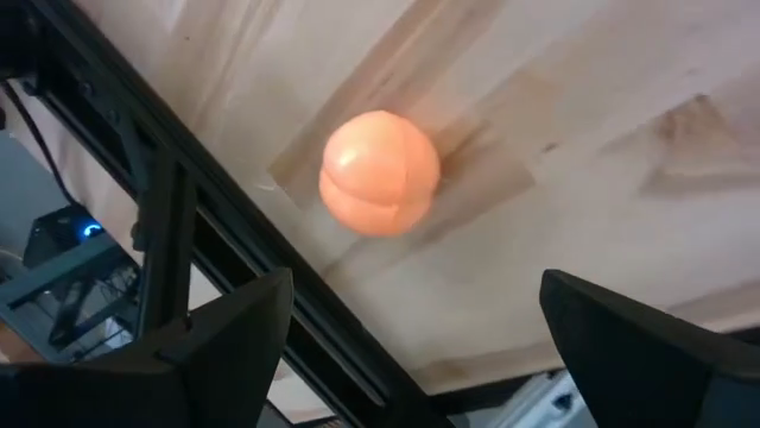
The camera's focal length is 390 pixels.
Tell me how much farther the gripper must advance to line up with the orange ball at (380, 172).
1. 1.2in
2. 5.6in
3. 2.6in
3
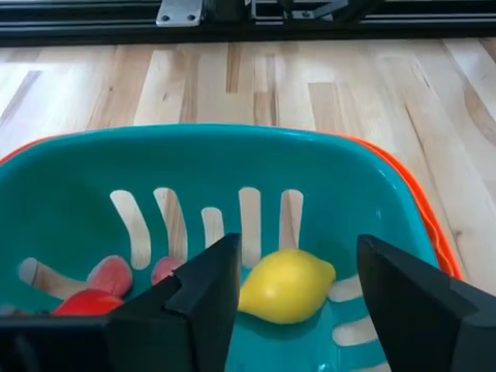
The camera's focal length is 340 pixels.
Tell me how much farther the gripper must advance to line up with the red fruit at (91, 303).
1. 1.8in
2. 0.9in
1
